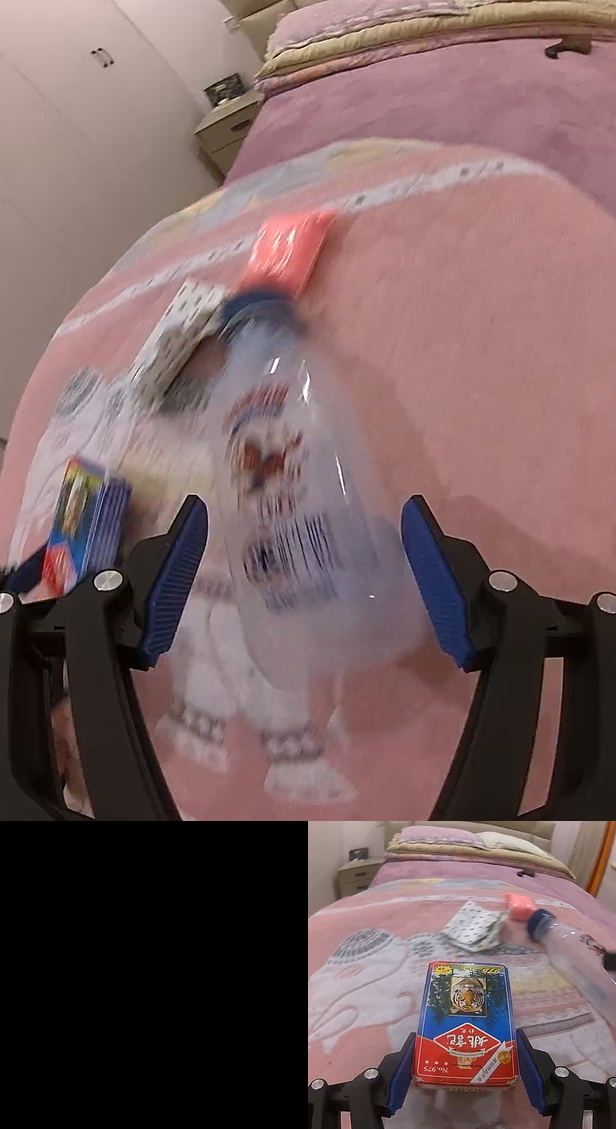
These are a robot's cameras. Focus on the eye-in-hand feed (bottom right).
Question: the pink packet near 519,906 or the crumpled spotted wrapper near 473,927 nearer to camera
Answer: The crumpled spotted wrapper.

Question: Give me the width of the playing-card box near 466,1024, please.
Answer: About 5.9 cm.

Question: At what distance from the camera does the playing-card box near 466,1024 appear?
Answer: About 11.3 cm.

Question: Next, the distance between the pink packet near 519,906 and the crumpled spotted wrapper near 473,927.
Answer: About 8.2 cm.

